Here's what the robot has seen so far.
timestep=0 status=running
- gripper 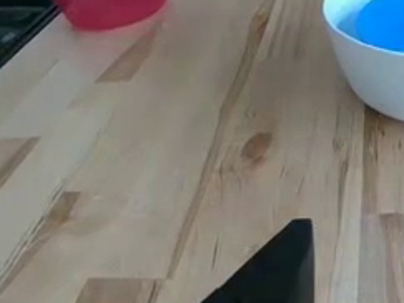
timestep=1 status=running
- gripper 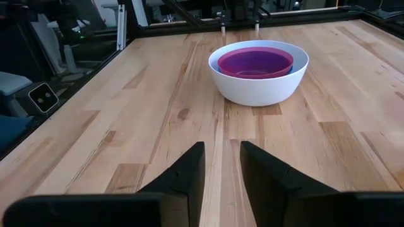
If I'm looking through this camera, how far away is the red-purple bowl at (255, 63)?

383 millimetres.

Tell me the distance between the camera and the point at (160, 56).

552 millimetres.

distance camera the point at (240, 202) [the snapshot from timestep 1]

208 millimetres.

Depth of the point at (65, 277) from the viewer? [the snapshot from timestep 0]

288 millimetres.

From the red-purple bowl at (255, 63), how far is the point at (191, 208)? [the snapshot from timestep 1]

359 millimetres.

